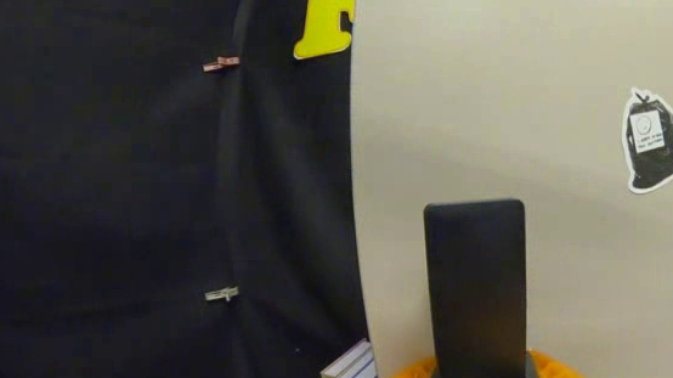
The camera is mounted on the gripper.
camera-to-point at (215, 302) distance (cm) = 91
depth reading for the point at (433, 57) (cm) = 14
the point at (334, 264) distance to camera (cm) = 85
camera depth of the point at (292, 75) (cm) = 90
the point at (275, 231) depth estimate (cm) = 92
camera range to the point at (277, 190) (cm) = 92
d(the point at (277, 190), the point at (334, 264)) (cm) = 23
